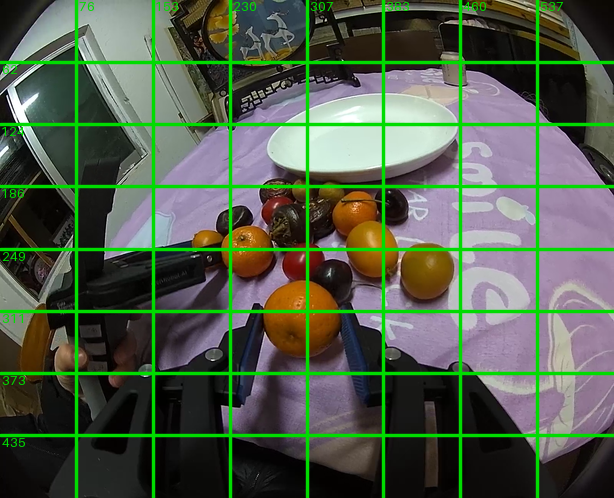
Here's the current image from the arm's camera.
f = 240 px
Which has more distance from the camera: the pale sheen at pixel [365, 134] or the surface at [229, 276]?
the pale sheen at pixel [365, 134]

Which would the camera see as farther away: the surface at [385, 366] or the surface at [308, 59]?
the surface at [308, 59]

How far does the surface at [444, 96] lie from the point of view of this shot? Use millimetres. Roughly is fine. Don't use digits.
three hundred thirty-four millimetres

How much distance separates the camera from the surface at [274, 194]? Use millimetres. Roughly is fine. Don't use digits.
two hundred forty-five millimetres

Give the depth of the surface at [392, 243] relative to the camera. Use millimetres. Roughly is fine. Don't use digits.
one hundred fifty-one millimetres

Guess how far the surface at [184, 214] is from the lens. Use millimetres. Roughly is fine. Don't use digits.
three hundred seventeen millimetres

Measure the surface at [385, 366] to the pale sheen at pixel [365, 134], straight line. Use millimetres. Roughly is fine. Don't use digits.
three hundred ten millimetres

